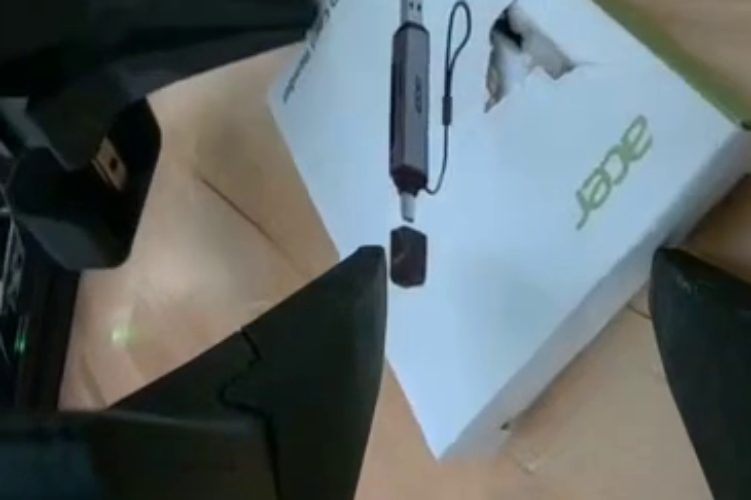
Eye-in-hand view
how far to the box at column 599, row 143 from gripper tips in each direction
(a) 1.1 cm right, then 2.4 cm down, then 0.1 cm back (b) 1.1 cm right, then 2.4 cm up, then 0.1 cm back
b
